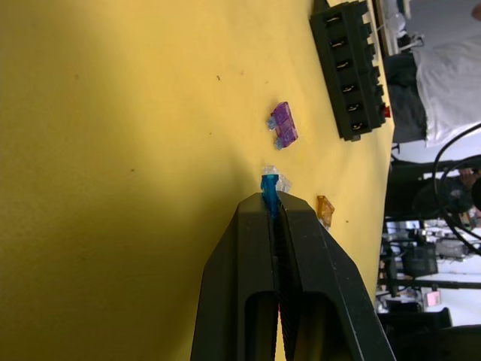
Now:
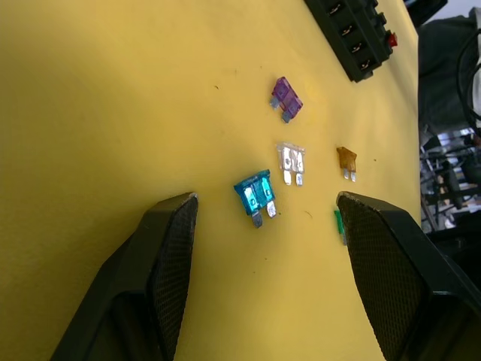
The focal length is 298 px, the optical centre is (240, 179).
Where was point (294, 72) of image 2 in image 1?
[295, 104]
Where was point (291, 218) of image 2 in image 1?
hidden
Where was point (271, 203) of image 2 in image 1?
hidden
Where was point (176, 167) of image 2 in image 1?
[147, 144]
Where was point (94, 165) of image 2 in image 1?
[35, 94]
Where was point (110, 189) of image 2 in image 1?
[48, 134]
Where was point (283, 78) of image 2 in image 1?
[286, 103]
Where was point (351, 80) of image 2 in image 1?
[340, 136]
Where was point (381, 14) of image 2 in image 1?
[381, 84]
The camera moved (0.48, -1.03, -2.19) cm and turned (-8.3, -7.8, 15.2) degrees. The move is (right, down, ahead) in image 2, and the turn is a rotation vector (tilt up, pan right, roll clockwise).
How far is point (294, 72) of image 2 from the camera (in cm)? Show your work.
In image 1: (295, 104)
Lens distortion: small
Without the rotation = (295, 104) rotated by (8.3, 7.8, -15.2) degrees = (312, 34)
Shift in y = 34 - 72 = -38 px
Pixels from centre = 34 - 179 = -145 px
Depth = (focal length * move down - pixels from centre * move ahead) / shift = (298 * (-1.03) - (-145) * (-2.19)) / (-38) = (-306.94 - 317.55) / (-38) = -624.49 / (-38) = 16.4 cm
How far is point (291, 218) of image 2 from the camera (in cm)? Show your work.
In image 1: hidden, so can't triangulate
Depth: about 13.3 cm
